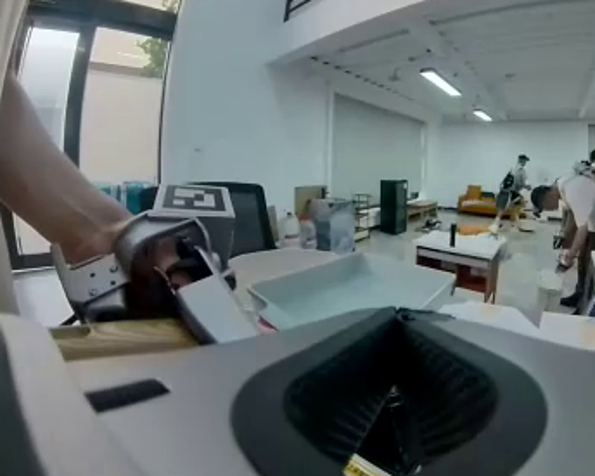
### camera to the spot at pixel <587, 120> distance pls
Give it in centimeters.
277 cm

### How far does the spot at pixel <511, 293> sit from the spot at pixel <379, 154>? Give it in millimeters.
3704 mm

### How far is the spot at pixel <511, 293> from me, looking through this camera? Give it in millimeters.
2139 mm

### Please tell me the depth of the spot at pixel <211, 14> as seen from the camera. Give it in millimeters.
2628 mm

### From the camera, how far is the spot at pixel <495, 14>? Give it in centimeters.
142 cm

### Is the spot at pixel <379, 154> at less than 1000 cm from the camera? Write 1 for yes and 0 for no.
1

